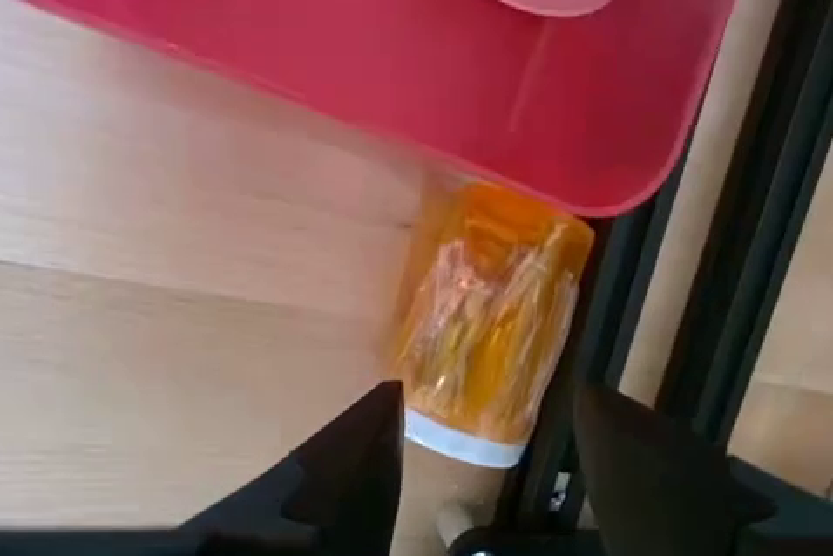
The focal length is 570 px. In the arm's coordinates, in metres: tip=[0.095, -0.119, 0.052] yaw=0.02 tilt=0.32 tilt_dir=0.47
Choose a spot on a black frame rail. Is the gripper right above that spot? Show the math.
Black frame rail: at (725, 262)
Going straight down, the gripper lands at: (428, 338)
Offset right in the image ≈ 0.106 m
Offset up in the image ≈ 0.018 m
Image right, in the arm's axes = (cos(yaw), sin(yaw)) = (cos(0.02), sin(0.02)) = (1.000, 0.020)
Image up, in the arm's axes = (-sin(yaw), cos(yaw)) = (-0.020, 1.000)
Move = offset right × image right + offset up × image up = 0.106 × (1.000, 0.020) + 0.018 × (-0.020, 1.000) = (0.106, 0.020) m
Goal = tip + move = (0.095, -0.119) + (0.106, 0.020) = (0.201, -0.099) m
Length of the move = √(0.106² + 0.020²) = 0.108 m
Lined up (within 0.02 m)? 0.108 ≥ 0.02, so no
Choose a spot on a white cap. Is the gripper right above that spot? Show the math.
White cap: at (460, 447)
Going straight down, the gripper lands at: (428, 338)
Offset right in the image ≈ 0.007 m
Offset up in the image ≈ -0.030 m
Image right, in the arm's axes = (cos(yaw), sin(yaw)) = (cos(0.02), sin(0.02)) = (1.000, 0.020)
Image up, in the arm's axes = (-sin(yaw), cos(yaw)) = (-0.020, 1.000)
Move = offset right × image right + offset up × image up = 0.007 × (1.000, 0.020) + (-0.030) × (-0.020, 1.000) = (0.008, -0.030) m
Goal = tip + move = (0.095, -0.119) + (0.008, -0.030) = (0.103, -0.149) m
Length of the move = √(0.008² + (-0.030)²) = 0.031 m
Lined up (within 0.02 m)? 0.031 ≥ 0.02, so no
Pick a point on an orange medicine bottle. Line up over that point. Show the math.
Orange medicine bottle: at (487, 326)
Going straight down, the gripper lands at: (428, 338)
Offset right in the image ≈ 0.015 m
Offset up in the image ≈ 0.004 m
Image right, in the arm's axes = (cos(yaw), sin(yaw)) = (cos(0.02), sin(0.02)) = (1.000, 0.020)
Image up, in the arm's axes = (-sin(yaw), cos(yaw)) = (-0.020, 1.000)
Move = offset right × image right + offset up × image up = 0.015 × (1.000, 0.020) + 0.004 × (-0.020, 1.000) = (0.015, 0.004) m
Goal = tip + move = (0.095, -0.119) + (0.015, 0.004) = (0.110, -0.115) m
Length of the move = √(0.015² + 0.004²) = 0.016 m
Lined up to begin with (within 0.02 m)? 0.016 < 0.02, so yes
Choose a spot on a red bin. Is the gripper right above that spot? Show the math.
Red bin: at (464, 79)
Going straight down, the gripper lands at: (428, 338)
Offset right in the image ≈ 0.013 m
Offset up in the image ≈ 0.072 m
Image right, in the arm's axes = (cos(yaw), sin(yaw)) = (cos(0.02), sin(0.02)) = (1.000, 0.020)
Image up, in the arm's axes = (-sin(yaw), cos(yaw)) = (-0.020, 1.000)
Move = offset right × image right + offset up × image up = 0.013 × (1.000, 0.020) + 0.072 × (-0.020, 1.000) = (0.012, 0.072) m
Goal = tip + move = (0.095, -0.119) + (0.012, 0.072) = (0.107, -0.047) m
Length of the move = √(0.012² + 0.072²) = 0.073 m
Lined up (within 0.02 m)? 0.073 ≥ 0.02, so no
